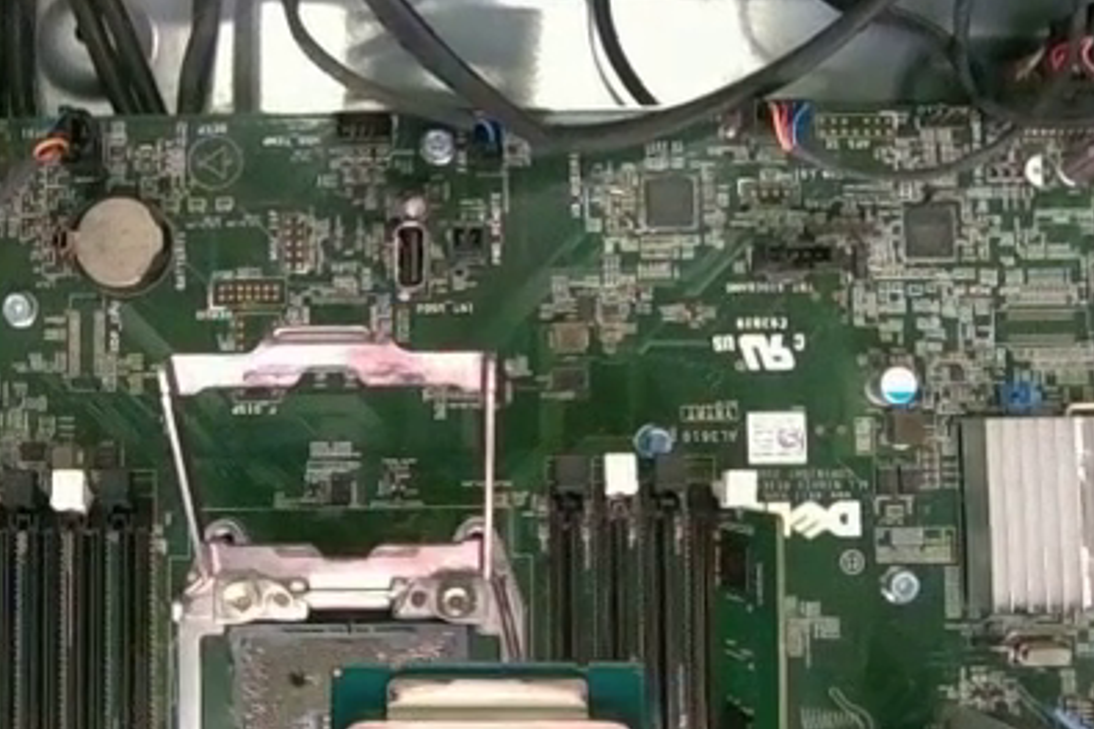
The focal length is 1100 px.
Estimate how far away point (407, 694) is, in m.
0.16
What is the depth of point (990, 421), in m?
0.23
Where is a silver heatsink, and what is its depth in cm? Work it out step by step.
Position in the image: (1081, 501)
Opposite edges: (1080, 415), (1080, 611)
Size in the image = 611 - 415 = 196 px
Real size ~ 4.2 cm
Depth = focal length * real size / size in the image = 1100 * 4.2 / 196 = 23.6 cm
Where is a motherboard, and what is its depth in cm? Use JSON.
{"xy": [921, 479], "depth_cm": 24.0}
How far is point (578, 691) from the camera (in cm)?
15.9
